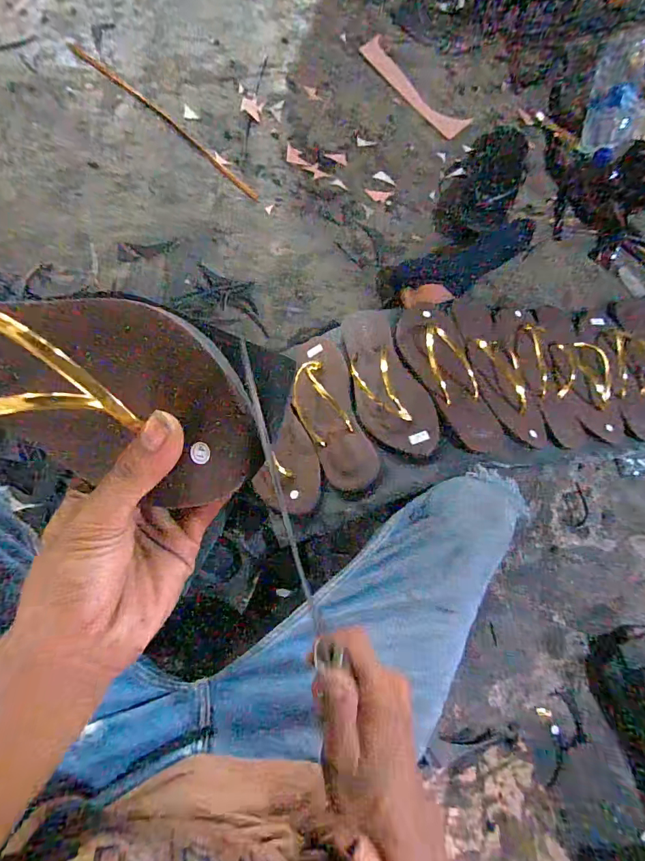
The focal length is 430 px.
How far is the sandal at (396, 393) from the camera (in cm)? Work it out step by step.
Edges: (353, 314), (417, 459)
Physical size ≈ 22.4 cm
Size in pixels = √((417 − 353)² + (459 − 314)²) = 158 px
Depth = focal length × physical size ÷ size in pixels = 430 × 22.4 ÷ 158 = 61.0 cm
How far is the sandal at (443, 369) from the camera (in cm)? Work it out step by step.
Edges: (424, 306), (478, 452)
Physical size ≈ 21.5 cm
Size in pixels = √((478 − 424)² + (452 − 306)²) = 156 px
Depth = focal length × physical size ÷ size in pixels = 430 × 21.5 ÷ 156 = 59.3 cm
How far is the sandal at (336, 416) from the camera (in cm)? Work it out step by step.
Edges: (305, 343), (358, 493)
Physical size ≈ 22.4 cm
Size in pixels = √((358 − 305)² + (493 − 343)²) = 159 px
Depth = focal length × physical size ÷ size in pixels = 430 × 22.4 ÷ 159 = 60.6 cm
